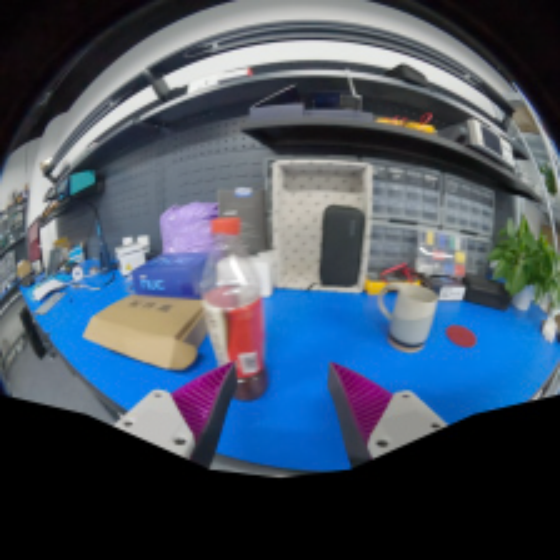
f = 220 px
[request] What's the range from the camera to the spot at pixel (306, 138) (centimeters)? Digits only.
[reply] 57.8
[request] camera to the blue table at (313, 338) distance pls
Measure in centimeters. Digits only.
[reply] 39.8
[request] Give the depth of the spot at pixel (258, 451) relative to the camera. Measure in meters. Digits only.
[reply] 0.186
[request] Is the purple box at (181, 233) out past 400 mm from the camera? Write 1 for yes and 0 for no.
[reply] 1
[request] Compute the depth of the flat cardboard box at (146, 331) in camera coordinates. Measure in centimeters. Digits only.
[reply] 29.5
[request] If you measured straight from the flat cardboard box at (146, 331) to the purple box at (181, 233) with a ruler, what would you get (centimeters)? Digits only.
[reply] 41.4
